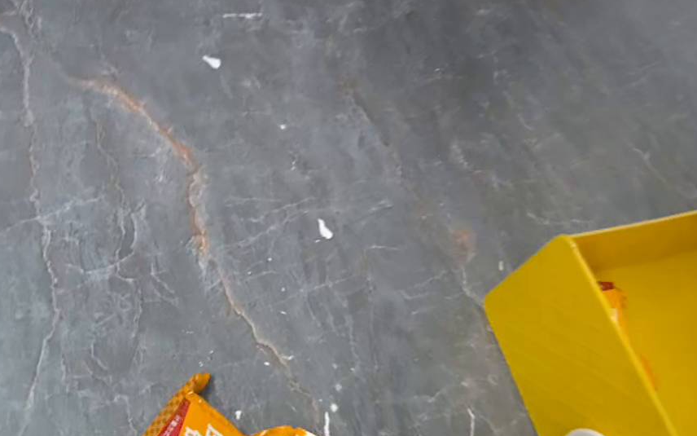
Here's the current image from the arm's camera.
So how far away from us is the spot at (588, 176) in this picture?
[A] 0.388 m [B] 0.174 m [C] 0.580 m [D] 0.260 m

[A] 0.388 m

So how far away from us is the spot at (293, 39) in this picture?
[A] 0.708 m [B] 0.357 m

[B] 0.357 m

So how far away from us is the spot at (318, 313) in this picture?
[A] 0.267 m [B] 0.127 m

[A] 0.267 m

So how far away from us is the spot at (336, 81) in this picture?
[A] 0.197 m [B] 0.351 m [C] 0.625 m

[B] 0.351 m

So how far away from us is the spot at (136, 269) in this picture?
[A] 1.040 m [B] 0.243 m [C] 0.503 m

[B] 0.243 m

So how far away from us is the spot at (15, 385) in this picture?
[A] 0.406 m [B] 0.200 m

[B] 0.200 m

